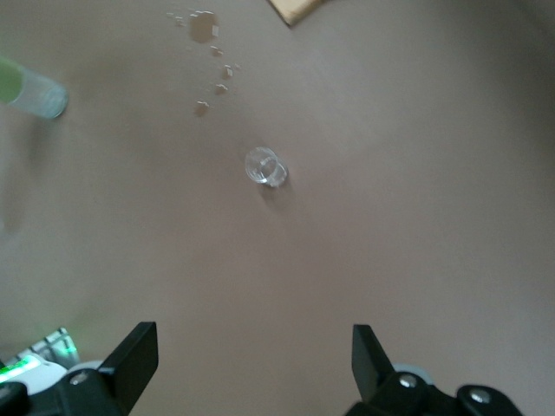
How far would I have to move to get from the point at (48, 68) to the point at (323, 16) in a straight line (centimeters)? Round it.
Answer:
About 56 cm apart.
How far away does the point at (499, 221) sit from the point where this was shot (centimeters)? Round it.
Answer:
Its depth is about 43 cm.
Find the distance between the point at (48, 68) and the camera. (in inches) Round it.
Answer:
Roughly 27 in.
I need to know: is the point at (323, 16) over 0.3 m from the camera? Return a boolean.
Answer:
true
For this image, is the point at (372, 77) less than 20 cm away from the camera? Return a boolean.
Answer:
false
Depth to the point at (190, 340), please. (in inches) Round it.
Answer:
21 in or so.
